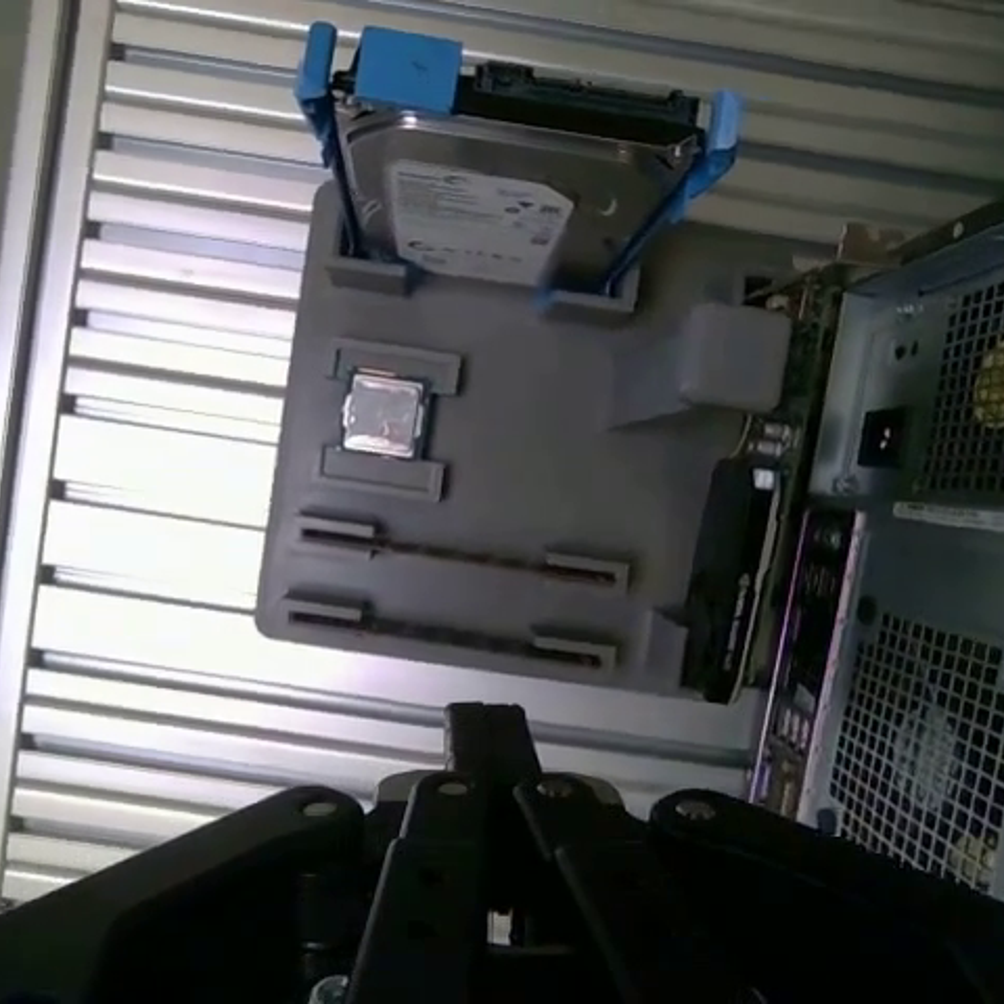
### With y pointing up, when moving the mouse from the blue bracket to the small square processor chip at x=385, y=411, is the vertical offset negative or positive?
Negative

### First claim: the blue bracket is not nearer the camera than the ram. Second claim: the ram is not nearer the camera than the blue bracket. Which is accurate, the first claim or the second claim?
The second claim

### Of the dark expansion card at x=728, y=576 or the small square processor chip at x=385, y=411, which one would someone be wrong to call the one on the left in this photo?
The dark expansion card

### Would a student be correct in claiming the camera is closer to the blue bracket than to the ram?
Yes

### If I'm facing the camera, should I look to my left or right of the blue bracket to find the dark expansion card at x=728, y=576?
Left

